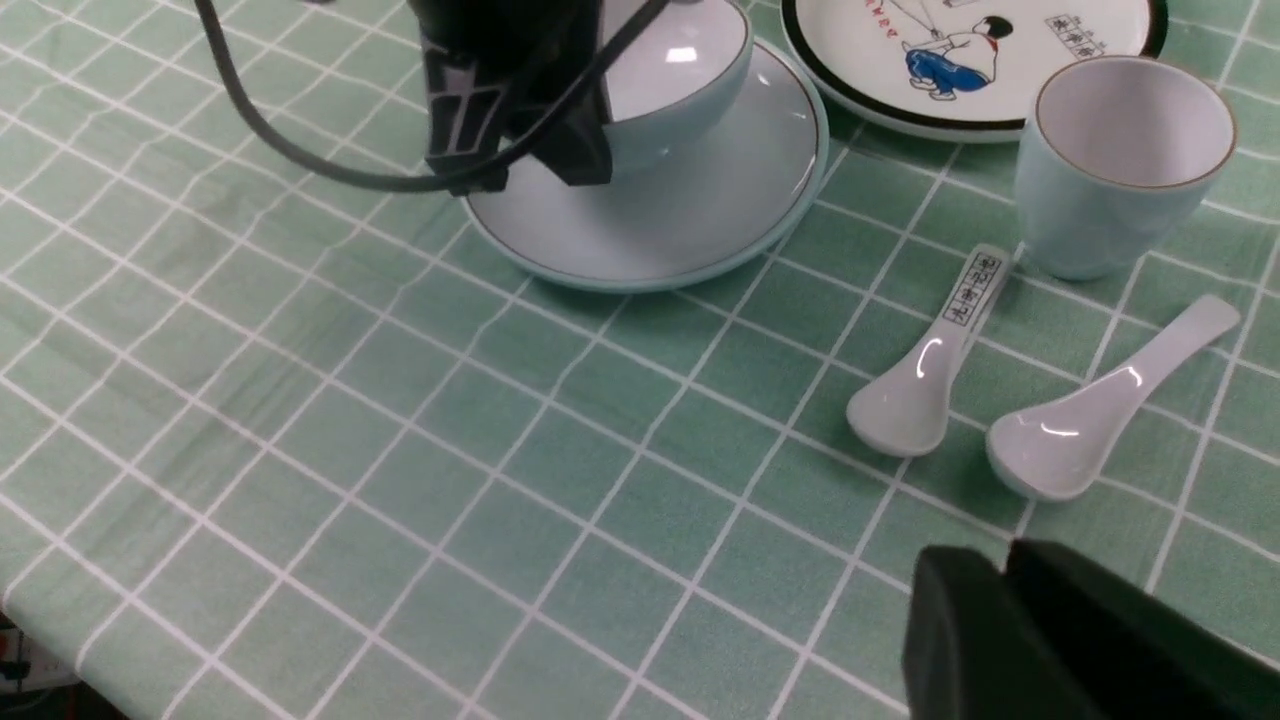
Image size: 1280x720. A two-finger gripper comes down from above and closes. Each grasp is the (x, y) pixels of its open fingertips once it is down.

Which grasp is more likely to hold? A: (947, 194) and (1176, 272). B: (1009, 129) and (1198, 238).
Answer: B

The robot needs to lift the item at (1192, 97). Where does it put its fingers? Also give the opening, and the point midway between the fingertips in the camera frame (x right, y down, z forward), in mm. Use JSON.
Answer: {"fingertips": [[999, 137], [1222, 211]], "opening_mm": 90, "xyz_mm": [184, -84, 374]}

